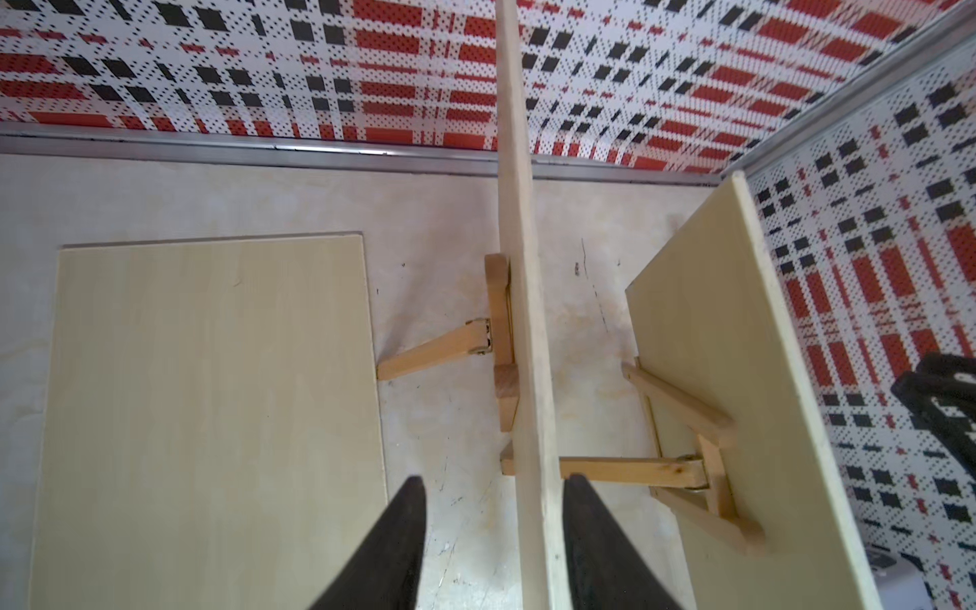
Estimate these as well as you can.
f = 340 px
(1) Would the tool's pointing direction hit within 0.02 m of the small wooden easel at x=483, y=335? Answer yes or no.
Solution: no
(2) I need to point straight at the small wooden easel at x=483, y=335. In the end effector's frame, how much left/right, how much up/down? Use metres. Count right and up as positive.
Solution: (-0.01, -0.04)
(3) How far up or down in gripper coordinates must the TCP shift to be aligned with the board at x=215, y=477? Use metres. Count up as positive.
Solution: -0.22
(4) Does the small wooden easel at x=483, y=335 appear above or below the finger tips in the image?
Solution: above
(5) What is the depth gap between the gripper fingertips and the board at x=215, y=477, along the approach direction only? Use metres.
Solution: 0.17
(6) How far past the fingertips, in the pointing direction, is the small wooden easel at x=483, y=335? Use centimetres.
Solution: 14
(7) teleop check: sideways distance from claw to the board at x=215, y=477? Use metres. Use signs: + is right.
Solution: -0.28
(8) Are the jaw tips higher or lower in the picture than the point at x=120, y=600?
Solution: higher
